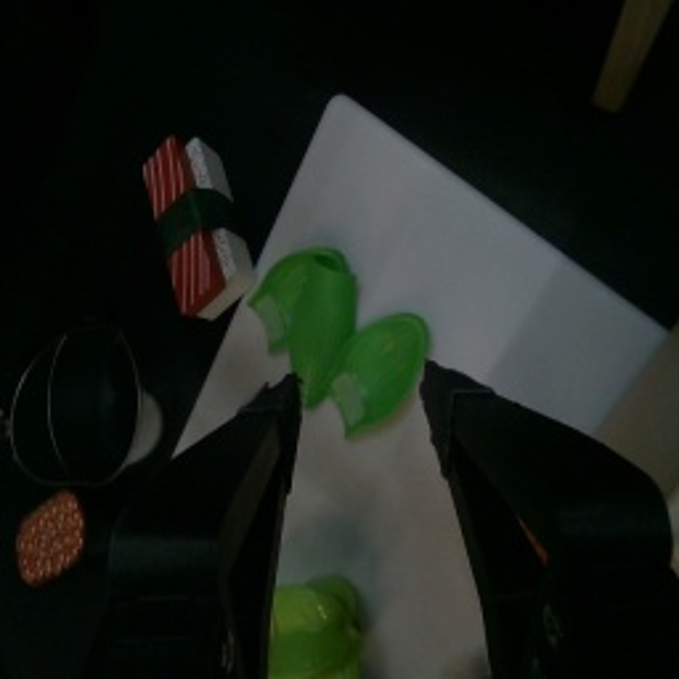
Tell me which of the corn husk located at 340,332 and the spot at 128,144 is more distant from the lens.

the spot at 128,144

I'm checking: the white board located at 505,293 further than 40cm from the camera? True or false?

false

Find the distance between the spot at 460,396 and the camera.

approx. 11.5cm

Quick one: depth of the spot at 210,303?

approx. 22.7cm

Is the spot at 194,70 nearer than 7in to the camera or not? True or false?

false

